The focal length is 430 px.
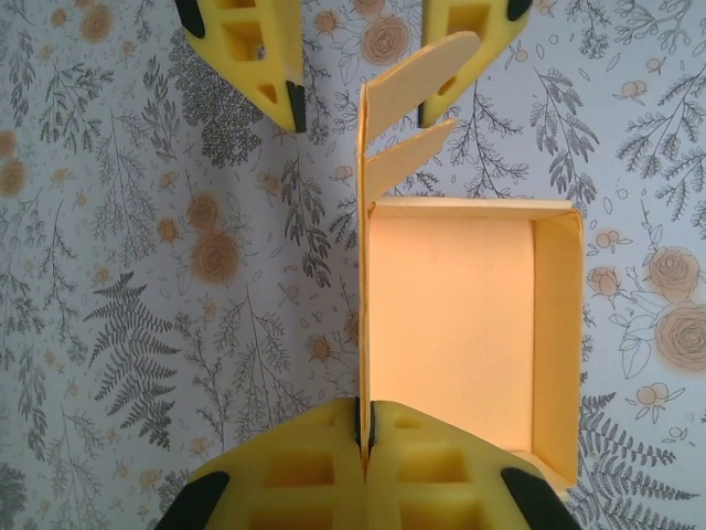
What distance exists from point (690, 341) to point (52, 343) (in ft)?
1.683

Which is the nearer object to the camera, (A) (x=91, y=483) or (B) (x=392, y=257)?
(B) (x=392, y=257)

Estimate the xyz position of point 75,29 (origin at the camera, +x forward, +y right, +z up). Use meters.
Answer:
(0.435, -0.288, 0.241)

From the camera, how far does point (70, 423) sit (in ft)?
1.279

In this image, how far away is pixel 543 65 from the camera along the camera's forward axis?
294 mm

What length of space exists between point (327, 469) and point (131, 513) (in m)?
0.387

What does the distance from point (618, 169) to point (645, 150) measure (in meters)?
0.019

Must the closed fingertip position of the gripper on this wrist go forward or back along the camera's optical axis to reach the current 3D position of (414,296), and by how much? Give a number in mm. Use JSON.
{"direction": "forward", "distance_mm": 153}

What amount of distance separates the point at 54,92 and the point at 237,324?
32.3 centimetres

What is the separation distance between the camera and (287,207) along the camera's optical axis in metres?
0.343

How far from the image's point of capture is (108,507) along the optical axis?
1.208ft

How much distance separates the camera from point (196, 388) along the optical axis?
0.353 metres

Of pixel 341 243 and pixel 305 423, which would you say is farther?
pixel 341 243

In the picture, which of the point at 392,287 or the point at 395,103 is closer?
the point at 395,103

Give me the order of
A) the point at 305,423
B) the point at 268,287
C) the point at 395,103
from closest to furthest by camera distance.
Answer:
the point at 305,423 → the point at 395,103 → the point at 268,287

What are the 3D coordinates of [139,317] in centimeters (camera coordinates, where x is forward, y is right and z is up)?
(37.7, -19.2, -4.6)

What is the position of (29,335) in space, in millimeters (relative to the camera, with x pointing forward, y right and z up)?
(415, -320, -68)

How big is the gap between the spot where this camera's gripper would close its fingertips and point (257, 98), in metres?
0.095

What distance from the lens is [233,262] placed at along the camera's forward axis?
1.160ft

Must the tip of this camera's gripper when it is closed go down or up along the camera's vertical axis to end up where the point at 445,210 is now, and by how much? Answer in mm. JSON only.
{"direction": "up", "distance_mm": 63}

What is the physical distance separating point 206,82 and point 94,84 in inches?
5.27

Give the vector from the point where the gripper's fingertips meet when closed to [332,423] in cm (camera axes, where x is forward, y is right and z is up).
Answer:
(-1.3, -0.6, 0.5)

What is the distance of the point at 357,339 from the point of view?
1.038 feet

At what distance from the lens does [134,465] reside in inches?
14.34

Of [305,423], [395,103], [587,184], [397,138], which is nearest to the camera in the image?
[305,423]

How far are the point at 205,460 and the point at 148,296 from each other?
148mm

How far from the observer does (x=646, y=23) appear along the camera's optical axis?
27.7cm
